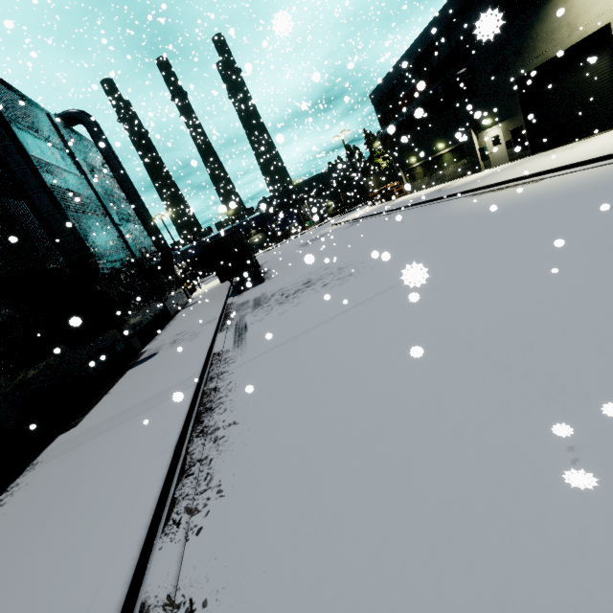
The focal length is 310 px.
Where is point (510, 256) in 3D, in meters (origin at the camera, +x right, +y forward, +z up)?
(4.68, 7.05, 1.16)

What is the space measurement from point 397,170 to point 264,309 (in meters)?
28.5

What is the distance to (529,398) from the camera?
332cm

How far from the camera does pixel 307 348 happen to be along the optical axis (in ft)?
23.8

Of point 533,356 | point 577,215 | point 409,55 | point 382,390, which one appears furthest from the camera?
point 409,55

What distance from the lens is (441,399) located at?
3.87 meters

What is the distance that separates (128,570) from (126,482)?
190cm

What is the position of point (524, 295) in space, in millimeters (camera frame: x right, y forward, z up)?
(3741, 5262, 189)

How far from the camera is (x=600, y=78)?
15.2 m

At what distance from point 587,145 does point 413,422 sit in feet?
58.5

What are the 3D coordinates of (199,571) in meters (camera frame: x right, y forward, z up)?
(-1.10, 3.15, -2.72)

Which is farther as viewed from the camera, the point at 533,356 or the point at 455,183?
the point at 455,183

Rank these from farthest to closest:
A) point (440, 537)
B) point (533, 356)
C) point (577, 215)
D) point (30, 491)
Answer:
point (577, 215), point (30, 491), point (533, 356), point (440, 537)

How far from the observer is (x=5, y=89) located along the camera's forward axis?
15805mm

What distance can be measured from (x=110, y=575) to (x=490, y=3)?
28.3m

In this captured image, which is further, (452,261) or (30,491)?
(452,261)

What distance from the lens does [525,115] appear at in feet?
62.6

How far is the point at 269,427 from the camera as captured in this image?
16.2ft

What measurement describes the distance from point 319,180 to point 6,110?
6201 centimetres

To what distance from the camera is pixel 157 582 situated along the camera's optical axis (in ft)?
10.3

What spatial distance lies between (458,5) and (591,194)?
19428 mm

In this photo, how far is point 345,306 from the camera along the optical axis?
29.0 feet
